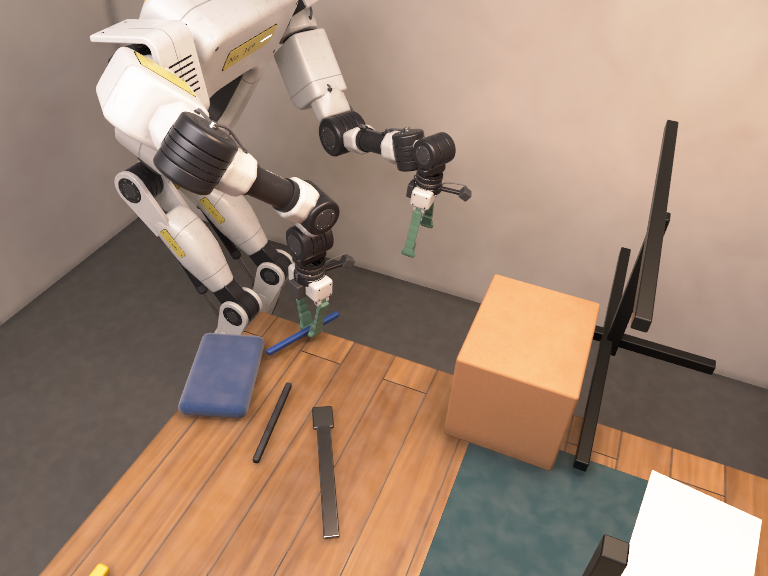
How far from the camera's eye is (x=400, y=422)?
1.32 m

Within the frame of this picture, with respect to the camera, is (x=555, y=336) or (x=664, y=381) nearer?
(x=555, y=336)

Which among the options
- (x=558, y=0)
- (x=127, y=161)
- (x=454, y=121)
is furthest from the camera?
(x=127, y=161)

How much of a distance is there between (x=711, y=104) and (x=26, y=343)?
8.230ft

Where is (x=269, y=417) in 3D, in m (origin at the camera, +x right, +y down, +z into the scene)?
(-0.232, 0.262, 1.312)

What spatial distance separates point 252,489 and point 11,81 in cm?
185.8

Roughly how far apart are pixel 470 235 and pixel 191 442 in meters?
1.58

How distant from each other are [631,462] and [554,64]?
130.9 cm

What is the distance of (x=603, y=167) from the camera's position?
2192mm

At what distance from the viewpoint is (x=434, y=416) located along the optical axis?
133.4 centimetres

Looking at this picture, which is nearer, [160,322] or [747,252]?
[747,252]

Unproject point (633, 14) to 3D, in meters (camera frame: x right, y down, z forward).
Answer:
(0.724, -0.794, 1.883)

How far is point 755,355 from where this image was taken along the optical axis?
239.9cm

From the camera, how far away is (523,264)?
255.4 centimetres

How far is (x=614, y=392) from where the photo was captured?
241.5 centimetres

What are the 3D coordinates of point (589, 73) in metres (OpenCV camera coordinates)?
(0.643, -0.671, 2.028)

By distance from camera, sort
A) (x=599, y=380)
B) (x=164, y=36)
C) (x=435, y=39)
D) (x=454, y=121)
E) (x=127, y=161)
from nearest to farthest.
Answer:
(x=164, y=36) < (x=599, y=380) < (x=435, y=39) < (x=454, y=121) < (x=127, y=161)

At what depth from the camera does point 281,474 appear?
1213 mm

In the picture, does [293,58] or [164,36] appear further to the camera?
[293,58]

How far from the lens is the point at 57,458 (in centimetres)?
208.4

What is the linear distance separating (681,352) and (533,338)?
1.508ft

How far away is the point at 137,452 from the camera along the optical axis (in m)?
2.12

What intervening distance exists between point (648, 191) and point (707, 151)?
0.22 m
